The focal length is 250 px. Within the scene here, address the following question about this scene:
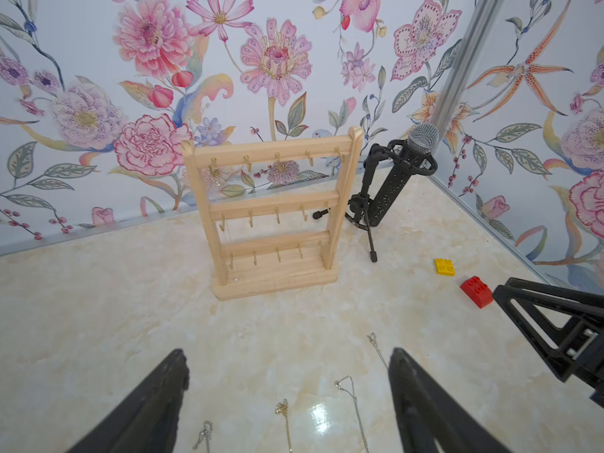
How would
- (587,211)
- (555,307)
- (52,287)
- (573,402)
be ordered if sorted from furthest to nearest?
1. (587,211)
2. (52,287)
3. (573,402)
4. (555,307)

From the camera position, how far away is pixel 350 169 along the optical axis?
13.99 inches

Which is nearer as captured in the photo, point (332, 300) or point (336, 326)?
point (336, 326)

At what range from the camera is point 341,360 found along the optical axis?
1.378 ft

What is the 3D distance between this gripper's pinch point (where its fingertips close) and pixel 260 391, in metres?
0.347

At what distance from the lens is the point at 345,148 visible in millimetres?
336

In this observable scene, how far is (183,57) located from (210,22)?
73mm

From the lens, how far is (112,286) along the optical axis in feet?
1.561

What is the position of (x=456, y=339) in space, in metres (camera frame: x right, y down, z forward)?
(0.265, 0.181, 0.456)

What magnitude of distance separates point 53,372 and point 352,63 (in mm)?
764

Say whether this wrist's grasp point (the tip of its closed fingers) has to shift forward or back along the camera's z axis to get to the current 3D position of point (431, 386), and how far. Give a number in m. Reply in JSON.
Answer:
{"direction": "back", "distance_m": 0.019}

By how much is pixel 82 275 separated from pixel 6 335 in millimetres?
130

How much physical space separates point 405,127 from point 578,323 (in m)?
0.614

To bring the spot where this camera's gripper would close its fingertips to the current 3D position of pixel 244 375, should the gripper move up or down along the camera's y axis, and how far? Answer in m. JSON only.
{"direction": "down", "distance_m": 0.168}

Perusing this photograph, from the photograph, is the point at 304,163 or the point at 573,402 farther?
the point at 304,163

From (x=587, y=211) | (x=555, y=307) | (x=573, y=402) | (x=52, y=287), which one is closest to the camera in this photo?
(x=555, y=307)

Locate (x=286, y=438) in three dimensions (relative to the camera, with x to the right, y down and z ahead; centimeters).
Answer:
(-2.2, 27.0, 35.2)

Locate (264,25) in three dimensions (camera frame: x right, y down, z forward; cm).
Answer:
(-6.9, -34.2, 45.0)

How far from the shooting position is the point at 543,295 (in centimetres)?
27.8

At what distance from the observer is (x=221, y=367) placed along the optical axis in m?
0.401

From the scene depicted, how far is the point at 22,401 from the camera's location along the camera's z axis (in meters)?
0.353

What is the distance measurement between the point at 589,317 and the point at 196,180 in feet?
1.391

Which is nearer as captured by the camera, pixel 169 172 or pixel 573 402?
pixel 573 402

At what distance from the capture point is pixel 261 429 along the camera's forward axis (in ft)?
1.167

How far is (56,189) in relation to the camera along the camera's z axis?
50.6cm

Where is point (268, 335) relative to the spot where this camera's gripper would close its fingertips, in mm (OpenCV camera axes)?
(-53, 127, 341)

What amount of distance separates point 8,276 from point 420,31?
0.990 metres
